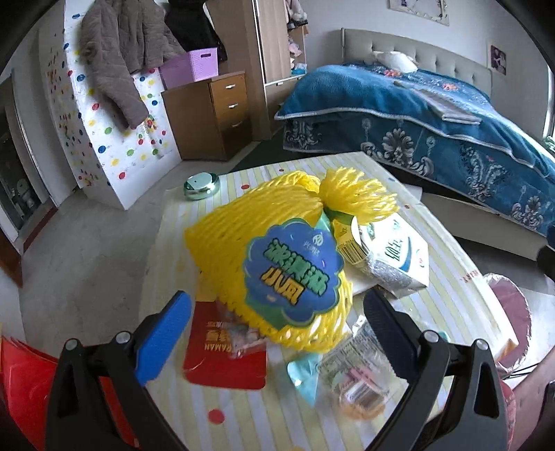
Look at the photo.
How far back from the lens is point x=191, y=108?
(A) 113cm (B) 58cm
(A)
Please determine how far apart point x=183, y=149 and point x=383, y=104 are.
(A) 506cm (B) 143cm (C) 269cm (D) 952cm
(B)
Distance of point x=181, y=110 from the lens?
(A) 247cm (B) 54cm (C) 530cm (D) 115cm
(D)
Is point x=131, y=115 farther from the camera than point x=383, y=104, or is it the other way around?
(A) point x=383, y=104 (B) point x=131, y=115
(B)
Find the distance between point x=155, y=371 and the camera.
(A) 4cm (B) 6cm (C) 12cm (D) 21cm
(B)
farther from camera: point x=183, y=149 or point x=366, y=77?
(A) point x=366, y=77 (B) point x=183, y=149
(B)
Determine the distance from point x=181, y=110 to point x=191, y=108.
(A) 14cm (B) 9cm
(B)
